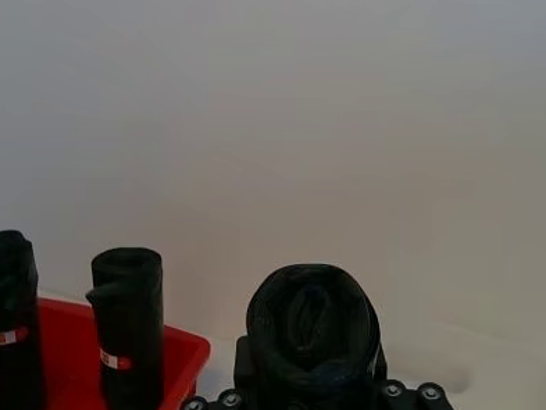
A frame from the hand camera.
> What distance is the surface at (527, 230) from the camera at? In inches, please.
I'd estimate 17 inches.
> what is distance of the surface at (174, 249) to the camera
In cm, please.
Approximately 55 centimetres.
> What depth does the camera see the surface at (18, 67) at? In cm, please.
Somewhere near 53 centimetres.
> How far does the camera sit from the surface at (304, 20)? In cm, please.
The camera is 43 centimetres from the surface at (304, 20).
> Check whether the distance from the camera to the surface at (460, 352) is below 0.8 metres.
Yes.
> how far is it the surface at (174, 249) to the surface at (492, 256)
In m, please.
~0.30 metres
